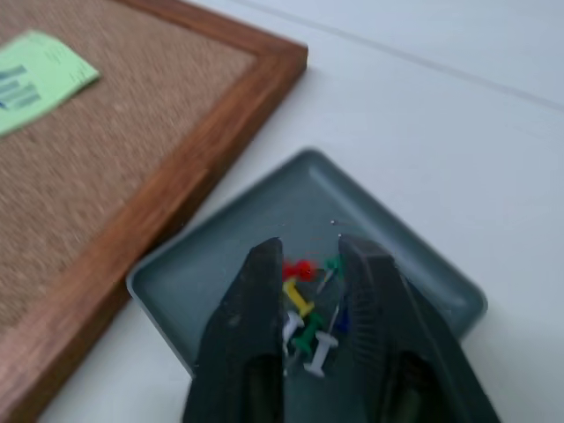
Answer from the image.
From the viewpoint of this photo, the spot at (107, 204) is 132 mm away.
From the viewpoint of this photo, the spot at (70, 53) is 169 mm away.
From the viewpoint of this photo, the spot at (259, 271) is 77 mm away.
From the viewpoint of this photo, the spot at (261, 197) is 143 mm away.
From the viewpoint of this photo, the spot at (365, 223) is 143 mm away.
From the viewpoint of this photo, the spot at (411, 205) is 153 mm away.
